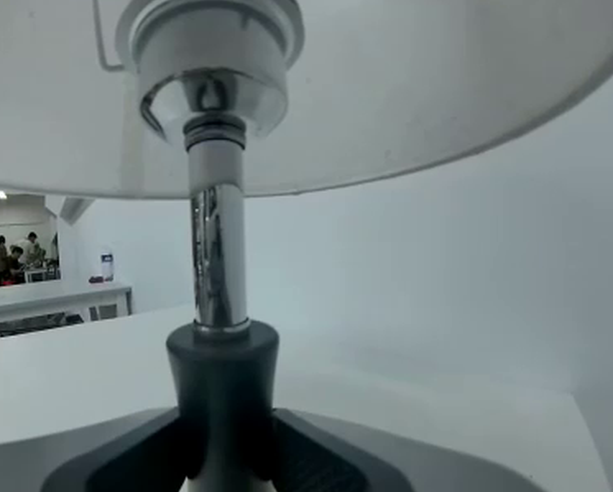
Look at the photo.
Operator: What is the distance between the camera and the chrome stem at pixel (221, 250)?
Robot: 0.078 m
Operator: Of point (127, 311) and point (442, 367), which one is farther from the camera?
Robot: point (127, 311)
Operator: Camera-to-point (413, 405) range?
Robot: 0.235 m
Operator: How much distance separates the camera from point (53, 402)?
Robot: 0.139 m
